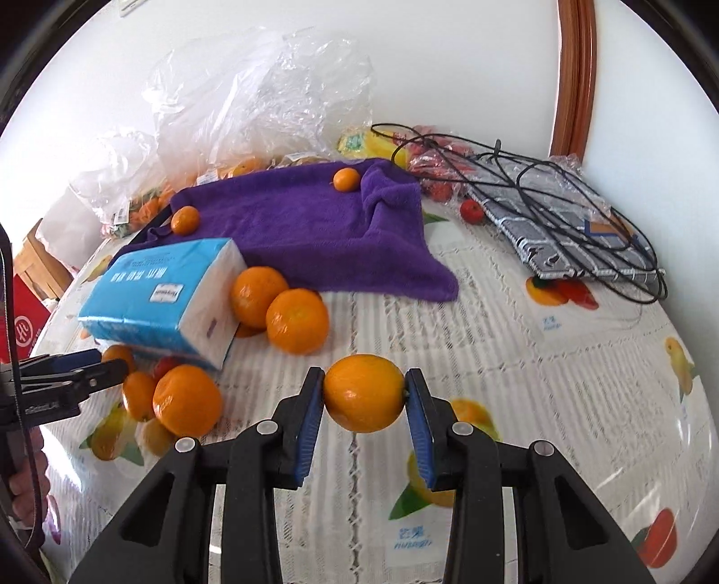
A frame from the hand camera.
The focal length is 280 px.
**Which side of the orange seen at (x=298, y=317), left or right from the camera's view, can a gripper come in from sideways with no risk of bumping the red fruit seen at (x=166, y=364)? Return JSON.**
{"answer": "right"}

**Counting the orange seen at (x=298, y=317) and the red fruit seen at (x=166, y=364), how many lie further left in the image than the red fruit seen at (x=166, y=364): none or one? Return JSON.**
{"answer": "none"}

